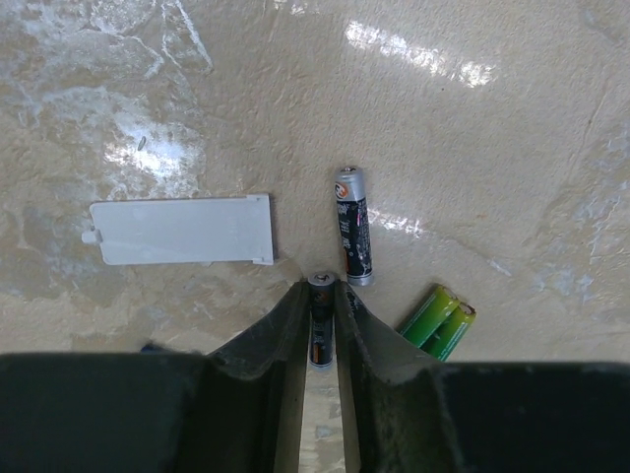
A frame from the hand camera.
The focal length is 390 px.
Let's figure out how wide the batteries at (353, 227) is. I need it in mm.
About 10 millimetres
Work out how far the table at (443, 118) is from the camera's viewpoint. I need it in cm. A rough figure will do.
About 13 centimetres
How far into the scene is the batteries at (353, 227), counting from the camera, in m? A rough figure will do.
About 0.13 metres
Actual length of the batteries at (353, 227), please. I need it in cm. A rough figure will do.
About 4 centimetres
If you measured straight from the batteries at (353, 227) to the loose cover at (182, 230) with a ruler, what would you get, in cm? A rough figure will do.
About 6 centimetres
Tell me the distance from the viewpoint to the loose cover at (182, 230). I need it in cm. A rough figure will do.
About 14 centimetres
